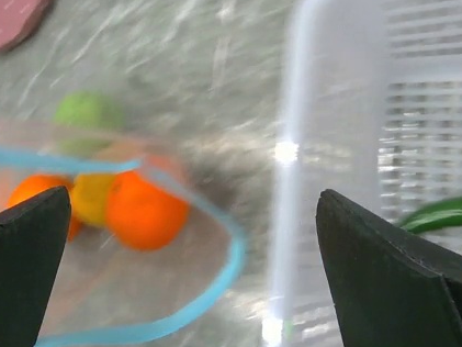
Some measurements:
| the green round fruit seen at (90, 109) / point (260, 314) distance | 24.1 cm |
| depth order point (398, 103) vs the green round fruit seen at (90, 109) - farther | the green round fruit seen at (90, 109) |
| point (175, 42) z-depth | 42.7 cm |
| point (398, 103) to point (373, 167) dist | 5.2 cm |
